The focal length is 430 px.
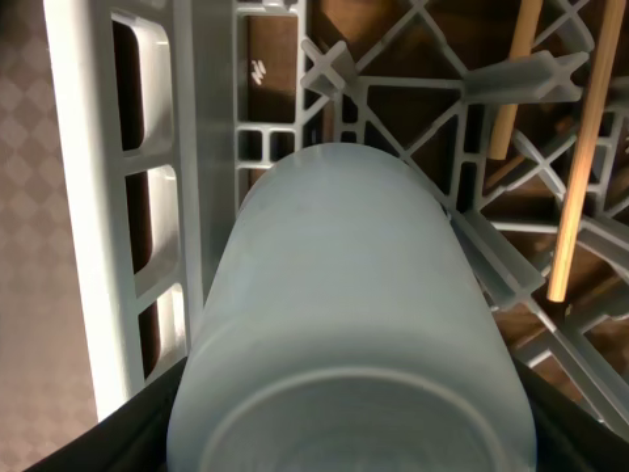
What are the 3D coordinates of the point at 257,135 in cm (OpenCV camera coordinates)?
(-2.4, -4.2, 18.0)

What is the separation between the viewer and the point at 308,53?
162 mm

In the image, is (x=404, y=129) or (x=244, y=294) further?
(x=404, y=129)

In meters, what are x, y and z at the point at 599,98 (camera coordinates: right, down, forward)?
(0.103, -0.050, 0.147)

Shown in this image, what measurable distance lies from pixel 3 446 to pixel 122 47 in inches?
9.69

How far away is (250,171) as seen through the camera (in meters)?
0.186

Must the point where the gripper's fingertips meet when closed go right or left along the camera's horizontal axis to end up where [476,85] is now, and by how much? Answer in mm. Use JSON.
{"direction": "right", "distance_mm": 52}

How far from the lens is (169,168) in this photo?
0.132 metres

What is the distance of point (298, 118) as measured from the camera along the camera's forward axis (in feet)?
0.562

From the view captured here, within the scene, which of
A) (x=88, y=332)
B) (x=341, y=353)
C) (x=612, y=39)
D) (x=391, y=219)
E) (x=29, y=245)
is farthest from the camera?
(x=29, y=245)

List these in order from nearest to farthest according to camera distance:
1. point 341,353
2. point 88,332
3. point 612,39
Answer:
point 341,353 → point 88,332 → point 612,39

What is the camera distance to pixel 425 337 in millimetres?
62

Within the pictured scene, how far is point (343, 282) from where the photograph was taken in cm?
6.9

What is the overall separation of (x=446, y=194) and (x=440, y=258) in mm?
99

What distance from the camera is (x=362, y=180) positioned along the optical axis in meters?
0.103

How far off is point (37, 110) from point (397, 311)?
20.9cm

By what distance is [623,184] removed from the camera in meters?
0.165

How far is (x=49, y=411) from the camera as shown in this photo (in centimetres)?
25.2

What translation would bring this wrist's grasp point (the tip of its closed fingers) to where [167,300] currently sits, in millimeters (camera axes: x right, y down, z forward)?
(-54, -13, 51)

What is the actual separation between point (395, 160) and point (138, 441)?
10.0 centimetres

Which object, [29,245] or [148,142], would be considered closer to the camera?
[148,142]

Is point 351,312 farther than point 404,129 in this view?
No

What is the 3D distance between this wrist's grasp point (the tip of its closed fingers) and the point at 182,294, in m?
0.072

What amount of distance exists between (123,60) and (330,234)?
15.2 cm

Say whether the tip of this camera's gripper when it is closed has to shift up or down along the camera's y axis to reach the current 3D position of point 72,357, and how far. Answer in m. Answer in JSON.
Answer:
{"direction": "down", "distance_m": 0.032}

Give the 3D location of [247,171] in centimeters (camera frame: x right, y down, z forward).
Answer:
(-2.9, -2.8, 18.5)

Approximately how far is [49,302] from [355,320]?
0.225 metres
